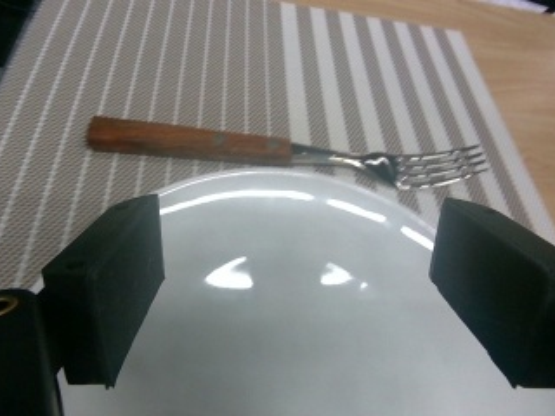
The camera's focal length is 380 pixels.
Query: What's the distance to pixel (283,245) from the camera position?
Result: approx. 0.169 m
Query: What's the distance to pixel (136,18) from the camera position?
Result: approx. 0.238 m
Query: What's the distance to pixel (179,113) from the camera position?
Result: approx. 0.204 m
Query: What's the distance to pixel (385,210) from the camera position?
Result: approx. 0.175 m
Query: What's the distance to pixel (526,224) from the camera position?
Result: approx. 0.213 m
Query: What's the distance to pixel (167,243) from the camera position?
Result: approx. 0.153 m
